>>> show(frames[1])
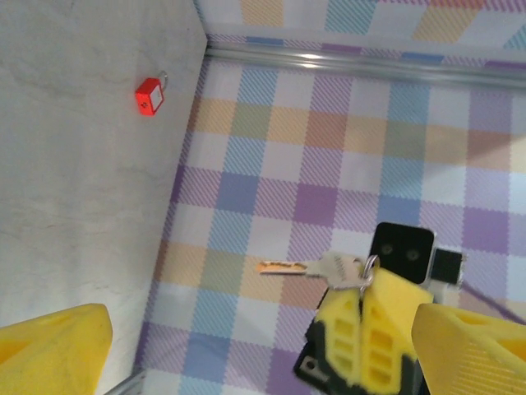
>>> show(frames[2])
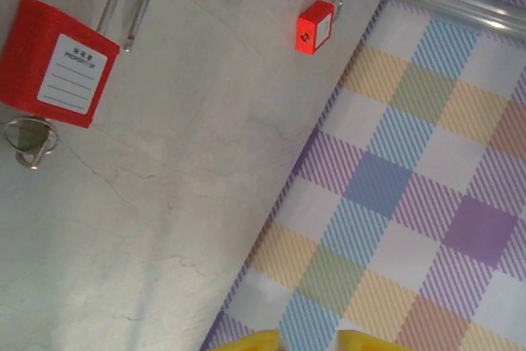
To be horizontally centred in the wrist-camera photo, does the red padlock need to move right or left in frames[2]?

Right.

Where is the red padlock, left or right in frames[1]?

Left.

